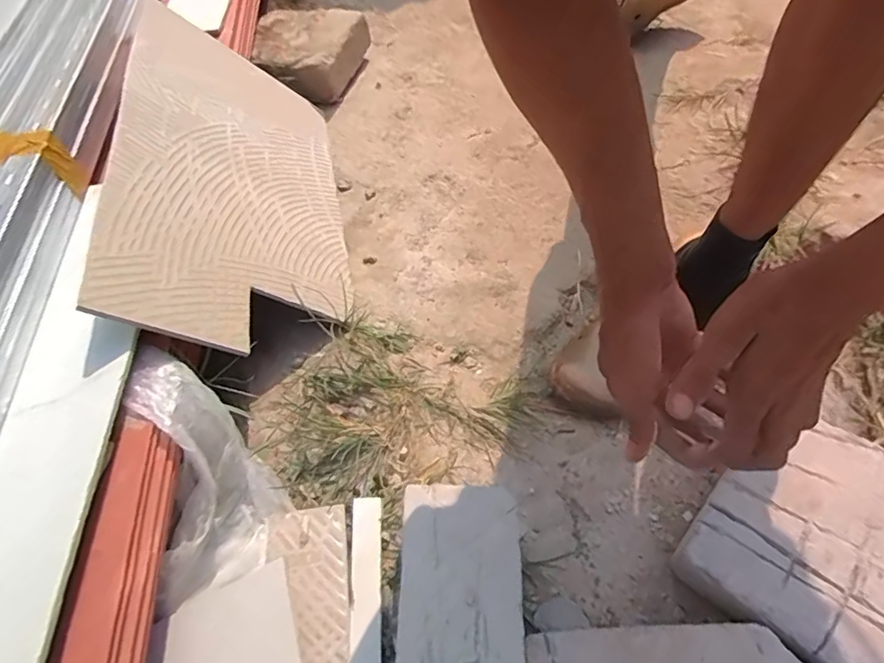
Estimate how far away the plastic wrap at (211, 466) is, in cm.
52.5
